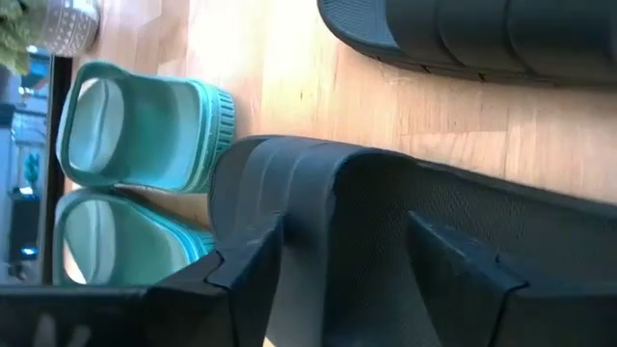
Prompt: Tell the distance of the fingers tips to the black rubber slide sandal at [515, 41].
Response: 7.6 centimeters

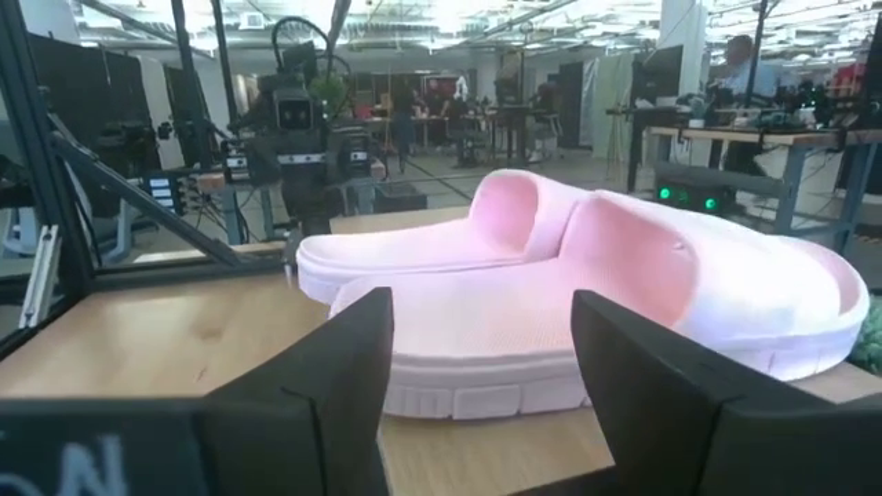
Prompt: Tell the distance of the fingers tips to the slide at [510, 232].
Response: 16.8 centimeters

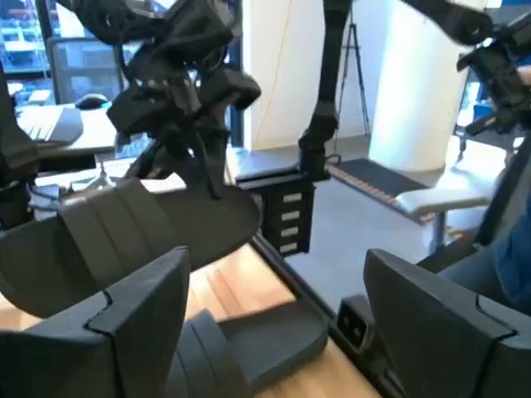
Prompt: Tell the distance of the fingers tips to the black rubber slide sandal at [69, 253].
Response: 25.5 centimeters

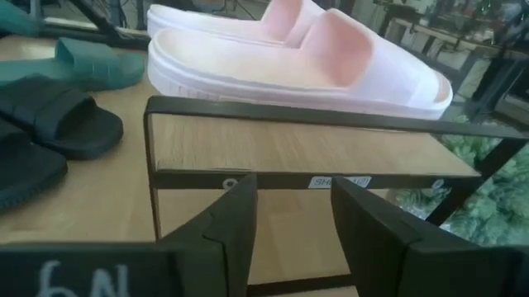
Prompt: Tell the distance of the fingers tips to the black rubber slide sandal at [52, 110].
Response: 32.4 centimeters

